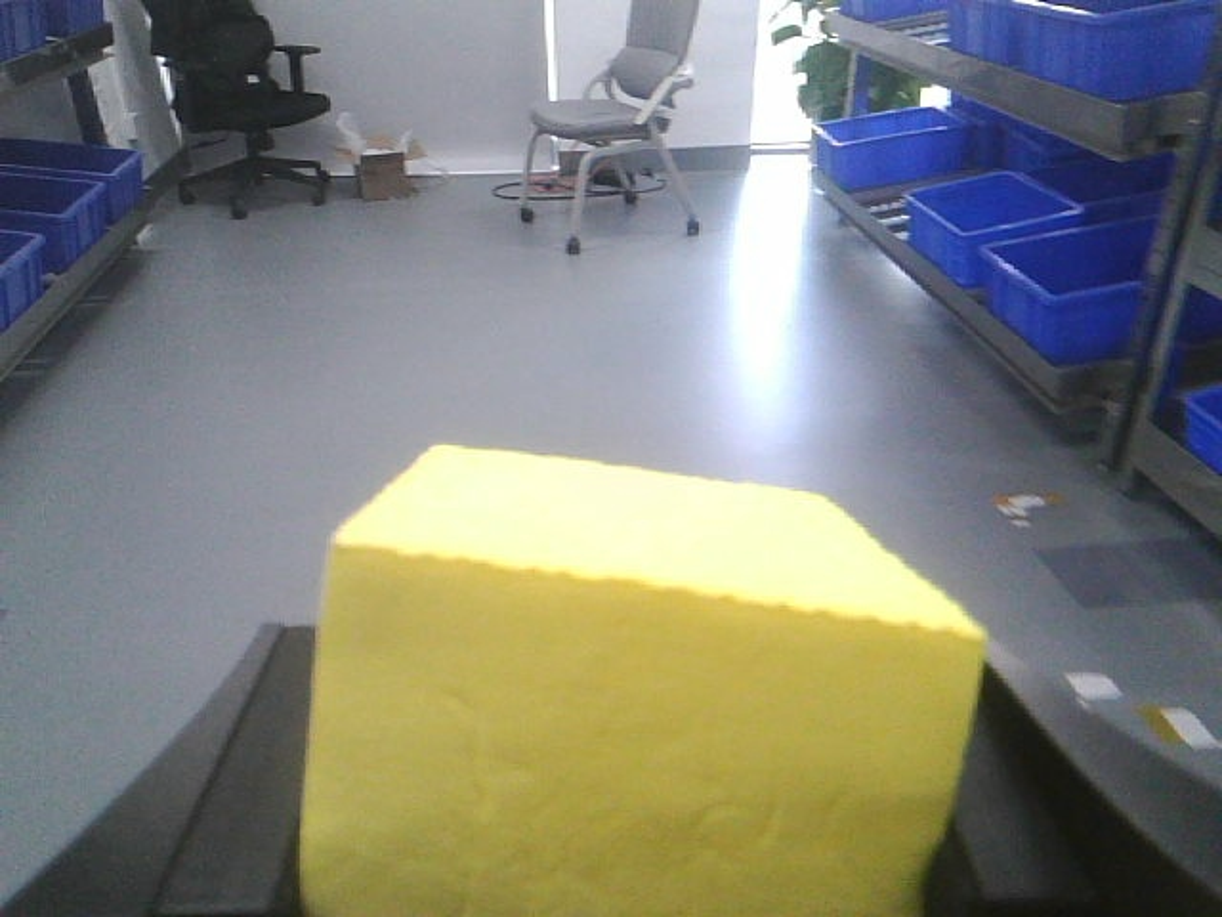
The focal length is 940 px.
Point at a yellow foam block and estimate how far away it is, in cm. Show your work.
Pixel: (631, 669)
Opposite edges: (313, 674), (969, 734)
Size in the image = sqrt((969 - 313)^2 + (734 - 674)^2) = 659 px
True size ≈ 5.5 cm
Distance from the camera = focal length * true size / size in the image = 940 * 5.5 / 659 = 7.8 cm
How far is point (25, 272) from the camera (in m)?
2.35
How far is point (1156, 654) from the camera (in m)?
1.60
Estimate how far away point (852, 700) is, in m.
0.08
